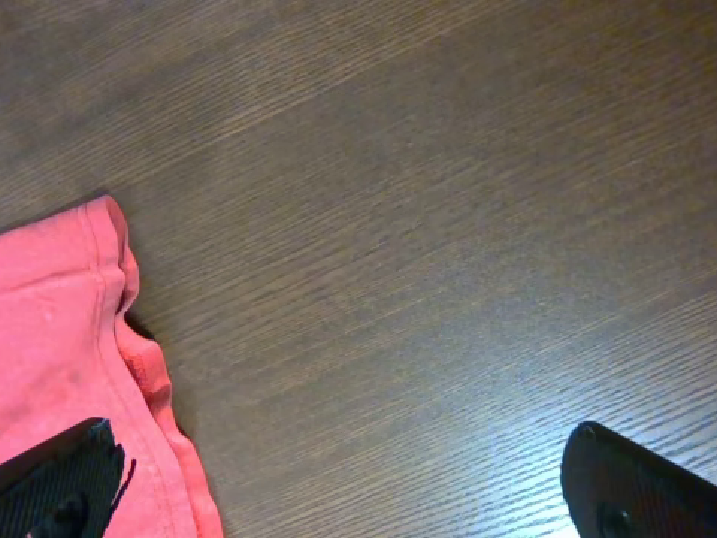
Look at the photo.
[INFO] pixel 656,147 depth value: 27 centimetres
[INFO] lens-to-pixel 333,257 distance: 26 centimetres
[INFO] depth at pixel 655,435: 27 centimetres
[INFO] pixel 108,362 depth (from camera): 26 centimetres
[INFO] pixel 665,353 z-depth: 27 centimetres
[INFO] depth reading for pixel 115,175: 26 centimetres
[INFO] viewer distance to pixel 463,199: 26 centimetres
